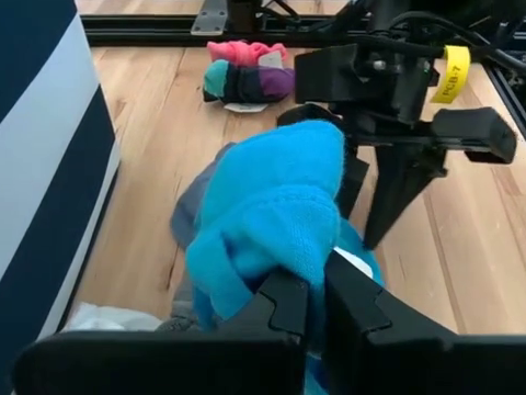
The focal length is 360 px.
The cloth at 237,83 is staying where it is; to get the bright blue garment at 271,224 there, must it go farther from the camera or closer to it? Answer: farther
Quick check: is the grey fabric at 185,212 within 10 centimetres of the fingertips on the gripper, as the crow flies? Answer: nope
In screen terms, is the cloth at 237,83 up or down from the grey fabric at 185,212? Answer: up
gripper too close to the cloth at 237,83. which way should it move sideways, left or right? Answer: right
